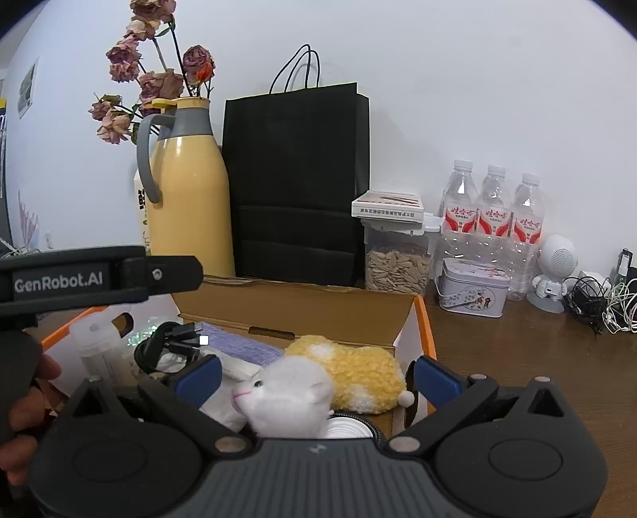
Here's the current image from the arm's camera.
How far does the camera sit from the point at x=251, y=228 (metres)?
It's 0.502 metres away.
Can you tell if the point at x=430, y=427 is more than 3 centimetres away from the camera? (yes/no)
Yes.
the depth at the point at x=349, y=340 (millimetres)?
322 millimetres from the camera.
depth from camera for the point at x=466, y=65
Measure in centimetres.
Around 36.4 centimetres.
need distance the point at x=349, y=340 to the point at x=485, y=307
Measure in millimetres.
The distance is about 227 millimetres.
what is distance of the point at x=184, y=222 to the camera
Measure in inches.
Depth: 15.0 inches.
